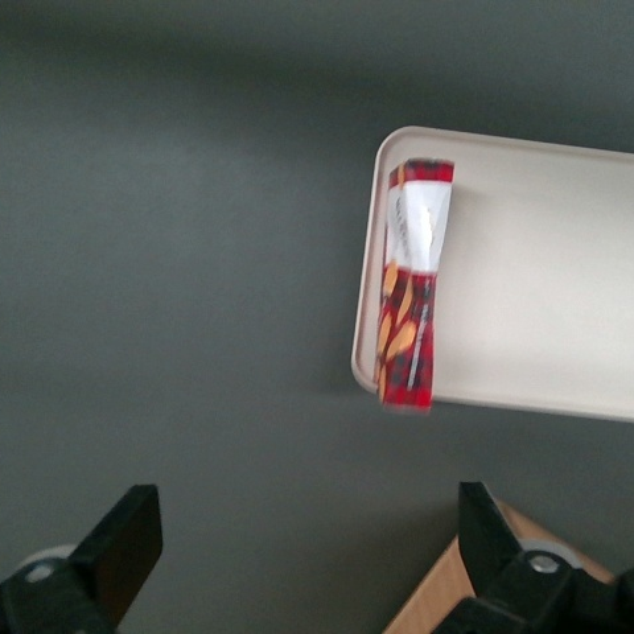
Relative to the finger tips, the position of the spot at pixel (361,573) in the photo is lower.
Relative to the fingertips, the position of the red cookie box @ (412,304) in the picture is higher.
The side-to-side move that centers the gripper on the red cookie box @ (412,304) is 7.2 centimeters right.
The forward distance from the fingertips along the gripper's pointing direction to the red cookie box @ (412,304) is 27.6 centimeters.
